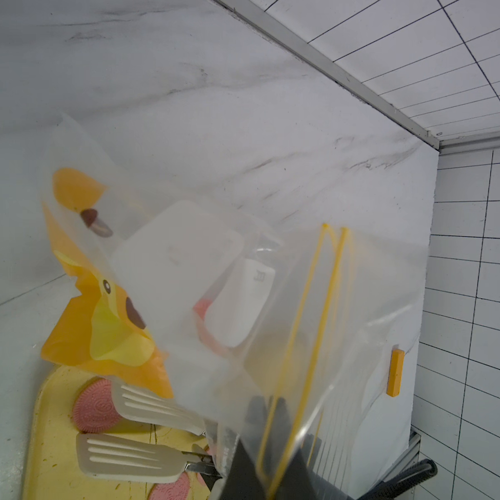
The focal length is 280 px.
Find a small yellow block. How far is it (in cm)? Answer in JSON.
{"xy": [397, 356], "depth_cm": 60.3}
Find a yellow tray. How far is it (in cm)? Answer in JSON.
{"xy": [56, 480], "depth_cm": 22.4}
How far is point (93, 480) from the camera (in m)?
0.24
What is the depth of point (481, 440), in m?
0.64
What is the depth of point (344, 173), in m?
0.44
